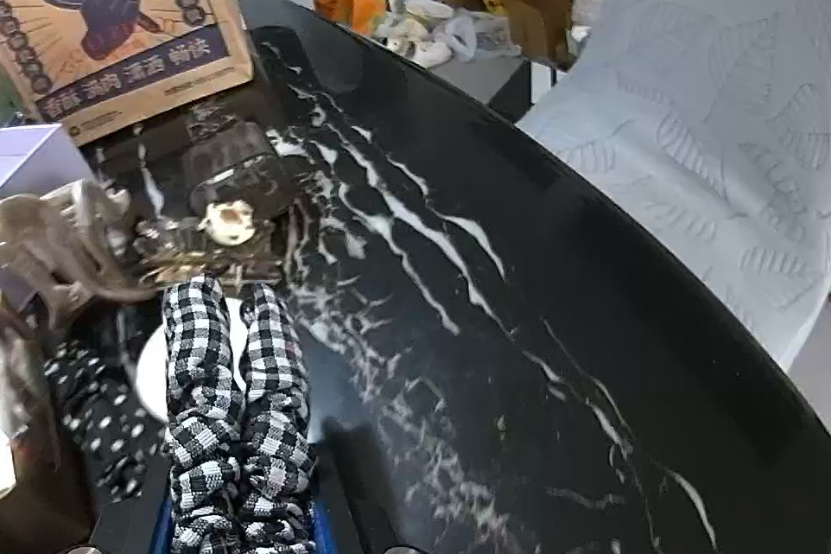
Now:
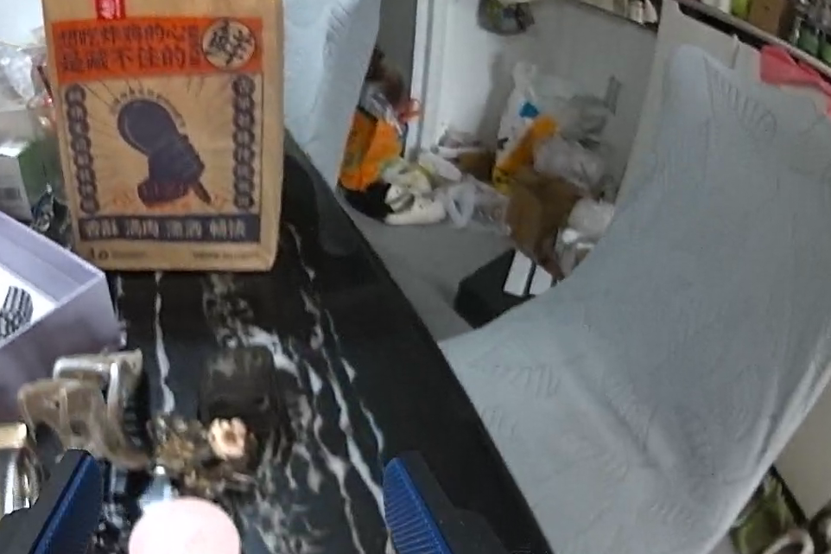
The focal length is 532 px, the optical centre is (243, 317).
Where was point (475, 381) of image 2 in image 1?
hidden
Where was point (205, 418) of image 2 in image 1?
[197, 210]
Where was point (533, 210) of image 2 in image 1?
[535, 21]
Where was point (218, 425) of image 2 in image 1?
[213, 210]
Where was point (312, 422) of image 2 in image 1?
[336, 191]
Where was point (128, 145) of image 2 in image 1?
[55, 7]
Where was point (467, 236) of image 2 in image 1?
[479, 65]
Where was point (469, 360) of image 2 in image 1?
hidden
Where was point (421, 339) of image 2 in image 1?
[437, 85]
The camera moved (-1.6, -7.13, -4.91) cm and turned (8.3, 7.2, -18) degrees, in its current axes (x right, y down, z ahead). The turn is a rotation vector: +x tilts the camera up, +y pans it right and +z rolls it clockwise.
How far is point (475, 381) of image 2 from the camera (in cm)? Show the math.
In image 1: hidden, so can't triangulate
Depth ≈ 65.6 cm
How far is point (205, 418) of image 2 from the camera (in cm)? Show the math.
In image 1: (197, 210)
Lens distortion: small
With the camera's turn undone = (197, 210) rotated by (-8.3, -7.2, 18) degrees = (155, 267)
Shift in y = 267 − 418 = -151 px
Pixels from centre = 267 − 317 = -50 px
Depth = (focal length × move down − pixels from centre × move ahead) / shift = (532 × (-7.13) − (-50) × (-4.91)) / (-151) = (-3793.16 − 245.5) / (-151) = -4038.66 / (-151) = 26.7 cm
